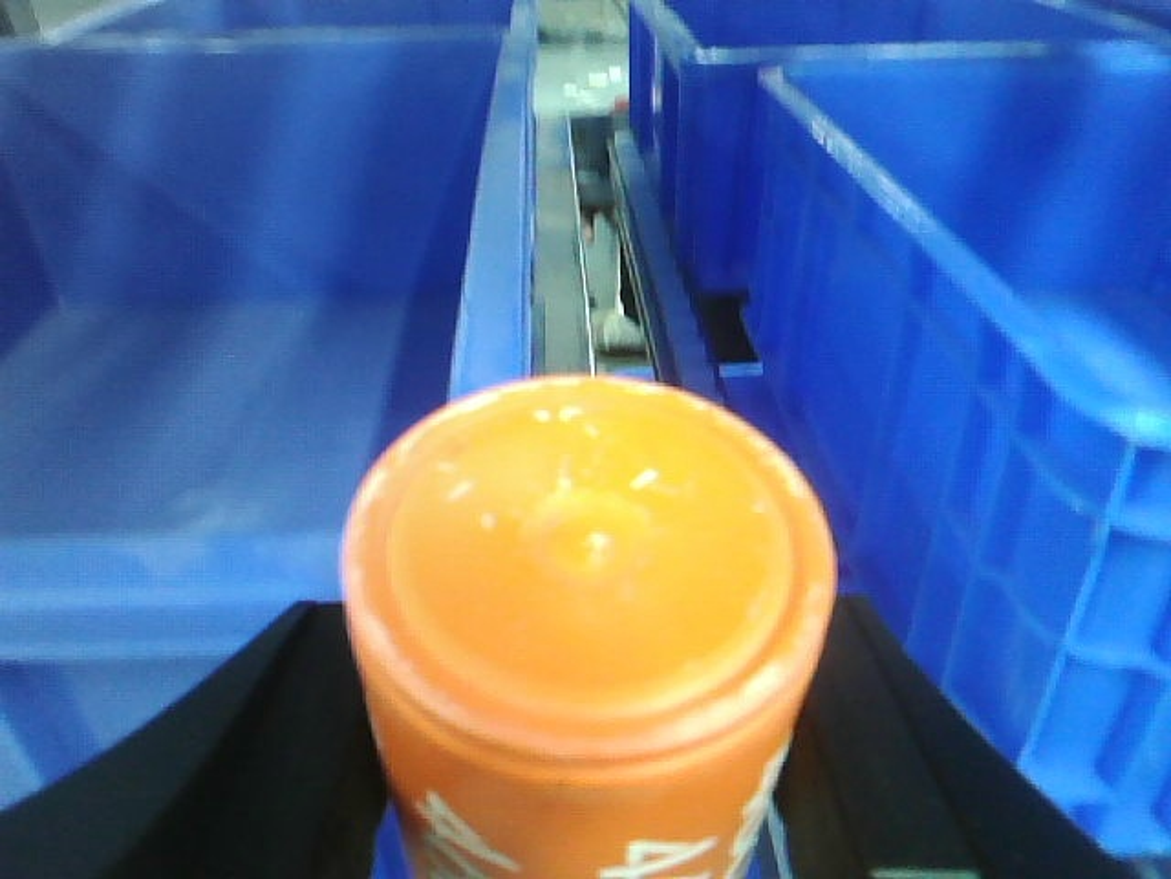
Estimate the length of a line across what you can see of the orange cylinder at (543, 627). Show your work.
Real span: about 4.3 cm
Endpoints: (348, 627), (827, 627)
Apparent span = 827 - 348 = 479 px
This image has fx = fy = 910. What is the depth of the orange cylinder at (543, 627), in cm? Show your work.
Distance = focal length * real span / apparent span = 910 * 4.3 / 479 = 8.2 cm
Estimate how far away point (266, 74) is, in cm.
54.9
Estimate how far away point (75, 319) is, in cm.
60.9
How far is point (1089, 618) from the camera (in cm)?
25.2
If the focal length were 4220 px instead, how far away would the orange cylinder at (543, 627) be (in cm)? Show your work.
Distance = focal length * real span / apparent span = 4220 * 4.3 / 479 = 37.9 cm
